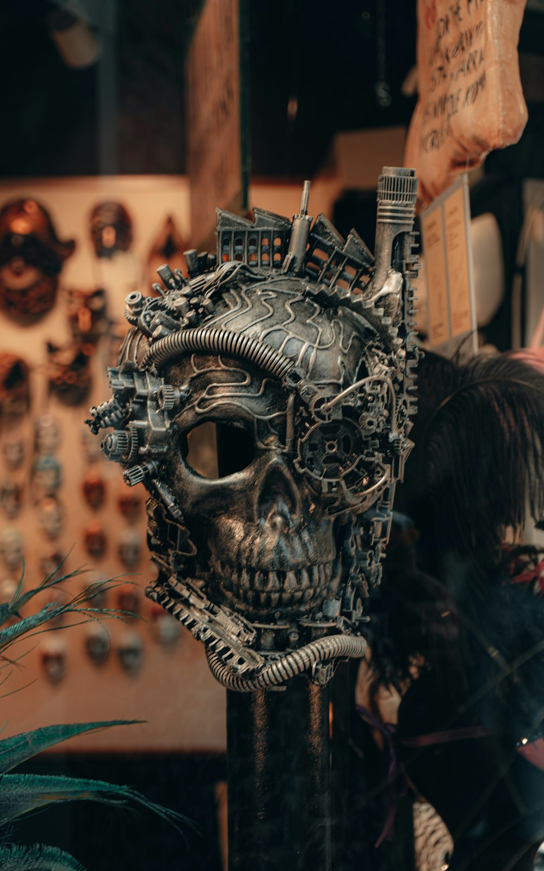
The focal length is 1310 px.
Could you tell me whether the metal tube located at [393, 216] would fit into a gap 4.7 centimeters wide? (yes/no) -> yes
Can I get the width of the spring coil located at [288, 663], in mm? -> The spring coil located at [288, 663]: about 14 millimeters.
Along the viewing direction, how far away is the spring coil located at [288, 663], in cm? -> The spring coil located at [288, 663] sits about 76.7 centimeters away.
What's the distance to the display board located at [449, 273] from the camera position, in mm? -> 961 millimeters or so.
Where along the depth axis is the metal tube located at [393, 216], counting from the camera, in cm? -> It's about 83.7 centimeters away.
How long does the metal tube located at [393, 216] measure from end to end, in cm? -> Around 8.0 centimeters long.
